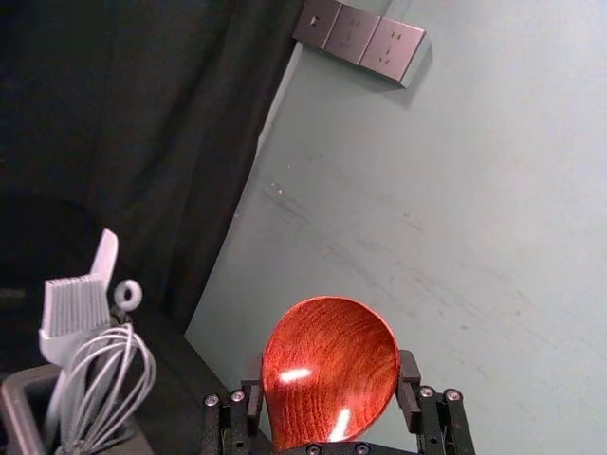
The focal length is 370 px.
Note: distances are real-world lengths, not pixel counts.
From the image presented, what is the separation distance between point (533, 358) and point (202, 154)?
0.724m

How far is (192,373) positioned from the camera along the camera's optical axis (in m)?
0.530

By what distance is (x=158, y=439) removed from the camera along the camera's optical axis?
0.433 metres

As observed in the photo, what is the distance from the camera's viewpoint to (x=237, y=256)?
91.6 centimetres

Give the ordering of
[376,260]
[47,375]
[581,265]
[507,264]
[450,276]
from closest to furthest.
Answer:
[47,375]
[581,265]
[507,264]
[450,276]
[376,260]

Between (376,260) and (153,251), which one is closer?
(376,260)

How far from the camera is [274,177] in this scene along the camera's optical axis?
0.845 m

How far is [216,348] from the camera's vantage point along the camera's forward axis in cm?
96.7

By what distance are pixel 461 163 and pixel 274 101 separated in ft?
1.372

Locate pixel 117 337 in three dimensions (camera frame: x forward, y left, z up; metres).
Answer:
(0.206, 0.103, -0.061)

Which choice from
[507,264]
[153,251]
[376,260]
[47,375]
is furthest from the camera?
[153,251]

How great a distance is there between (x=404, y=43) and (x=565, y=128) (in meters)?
0.284

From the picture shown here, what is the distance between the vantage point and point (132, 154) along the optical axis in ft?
2.483

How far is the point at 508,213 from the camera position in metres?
0.580

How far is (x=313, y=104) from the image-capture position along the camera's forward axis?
2.556ft

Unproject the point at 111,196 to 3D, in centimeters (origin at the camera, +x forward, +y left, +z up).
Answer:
(78.5, 40.5, 6.7)

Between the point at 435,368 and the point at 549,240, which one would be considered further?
the point at 435,368

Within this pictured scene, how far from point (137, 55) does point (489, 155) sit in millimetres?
626

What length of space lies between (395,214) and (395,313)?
0.601 feet

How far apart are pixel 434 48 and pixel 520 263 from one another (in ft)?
1.259

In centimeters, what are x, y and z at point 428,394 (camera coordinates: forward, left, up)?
(13.1, -4.4, -5.9)

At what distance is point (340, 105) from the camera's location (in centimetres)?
74.2

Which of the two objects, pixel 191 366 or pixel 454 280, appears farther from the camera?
pixel 454 280
